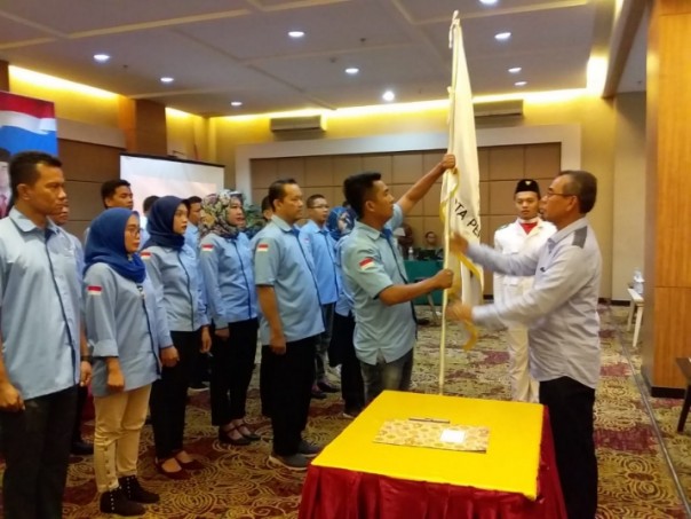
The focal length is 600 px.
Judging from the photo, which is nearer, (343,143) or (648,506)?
(648,506)

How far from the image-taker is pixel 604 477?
310 centimetres

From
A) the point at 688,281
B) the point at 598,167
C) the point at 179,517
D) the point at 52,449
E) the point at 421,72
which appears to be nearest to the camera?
the point at 52,449

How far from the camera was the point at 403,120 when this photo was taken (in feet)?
33.0

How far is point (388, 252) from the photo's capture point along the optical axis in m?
2.69

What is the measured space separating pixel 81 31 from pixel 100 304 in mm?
4171

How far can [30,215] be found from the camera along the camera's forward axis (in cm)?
209

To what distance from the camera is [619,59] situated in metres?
6.91

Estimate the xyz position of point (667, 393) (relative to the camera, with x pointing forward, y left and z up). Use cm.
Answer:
(444, -237, -98)

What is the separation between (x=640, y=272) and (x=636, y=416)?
13.3 ft

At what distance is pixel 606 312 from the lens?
27.5 ft

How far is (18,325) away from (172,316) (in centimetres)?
112

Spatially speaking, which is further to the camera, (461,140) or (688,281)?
(688,281)

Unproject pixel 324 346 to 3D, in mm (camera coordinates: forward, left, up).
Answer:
(4926, 173, -710)

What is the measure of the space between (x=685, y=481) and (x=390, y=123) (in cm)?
792

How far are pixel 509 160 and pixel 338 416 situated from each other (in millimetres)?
6651

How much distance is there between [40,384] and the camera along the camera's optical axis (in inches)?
80.4

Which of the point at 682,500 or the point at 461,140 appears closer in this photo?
the point at 461,140

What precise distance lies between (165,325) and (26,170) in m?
1.01

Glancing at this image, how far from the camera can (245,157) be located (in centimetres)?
1086

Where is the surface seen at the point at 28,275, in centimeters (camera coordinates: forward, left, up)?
(202, 106, -5)

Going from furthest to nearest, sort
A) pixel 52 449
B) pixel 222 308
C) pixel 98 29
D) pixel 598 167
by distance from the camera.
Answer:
pixel 598 167 → pixel 98 29 → pixel 222 308 → pixel 52 449

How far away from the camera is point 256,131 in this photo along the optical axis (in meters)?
10.9
